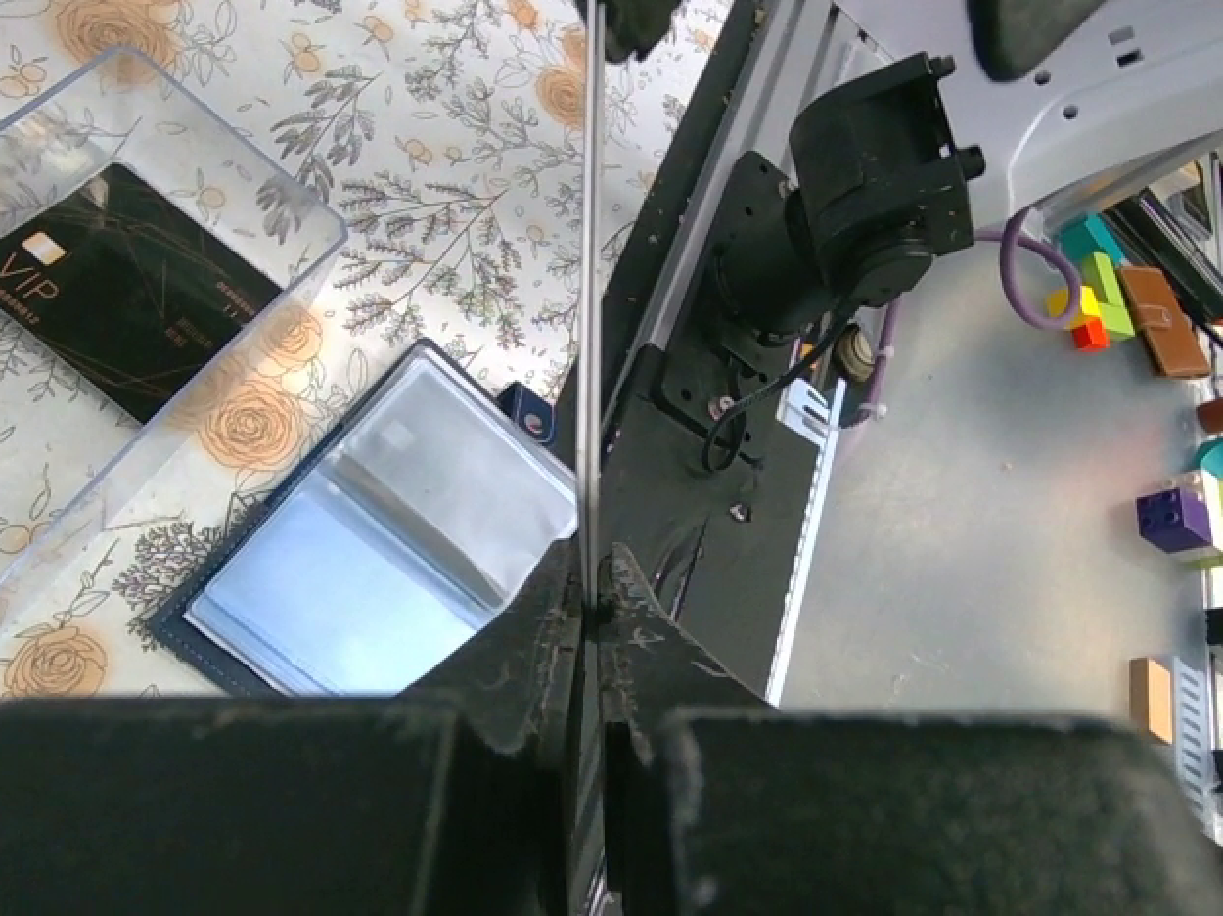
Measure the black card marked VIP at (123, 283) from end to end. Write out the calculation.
True size: about 7.7 cm
Opposite edges: (39, 215), (212, 356)
Size in the image = sqrt((212 - 39)^2 + (356 - 215)^2) = 223 px
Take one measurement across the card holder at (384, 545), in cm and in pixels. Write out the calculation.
True size: about 13.3 cm
Opposite edges: (267, 682), (510, 421)
Size in the image = sqrt((510 - 267)^2 + (682 - 421)^2) = 357 px
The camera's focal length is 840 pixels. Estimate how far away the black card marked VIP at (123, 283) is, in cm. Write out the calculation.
Depth = focal length * true size / size in the image = 840 * 7.7 / 223 = 29.0 cm
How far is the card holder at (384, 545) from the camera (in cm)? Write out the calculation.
Depth = focal length * true size / size in the image = 840 * 13.3 / 357 = 31.3 cm
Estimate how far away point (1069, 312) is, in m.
0.629
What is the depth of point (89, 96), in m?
0.328
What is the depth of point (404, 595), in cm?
32.1
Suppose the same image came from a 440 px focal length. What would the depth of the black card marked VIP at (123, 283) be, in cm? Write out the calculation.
Depth = focal length * true size / size in the image = 440 * 7.7 / 223 = 15.2 cm
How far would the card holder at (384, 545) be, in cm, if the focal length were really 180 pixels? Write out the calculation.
Depth = focal length * true size / size in the image = 180 * 13.3 / 357 = 6.7 cm
